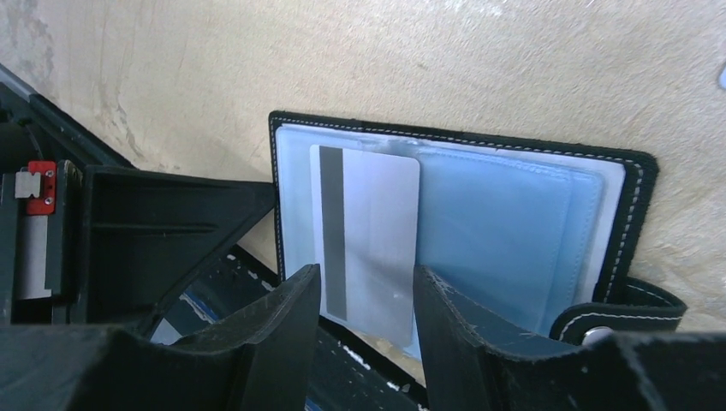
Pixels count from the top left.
Could you figure out which of the surface at (258,27) and the surface at (603,195) is farther away?
Answer: the surface at (258,27)
how far past the surface at (521,55) is the surface at (303,190), depth-wise
Answer: approximately 6.2 centimeters
How far off is the surface at (15,299) from whoever took this picture?
Answer: approximately 12.3 centimeters
distance from camera to the surface at (192,65)?
Answer: approximately 20.8 centimeters
Guess how far the surface at (187,368) is from the lens.
Answer: approximately 4.4 centimeters
How much is the distance from the surface at (521,55) to the surface at (603,195)?
Answer: approximately 5.1 centimeters
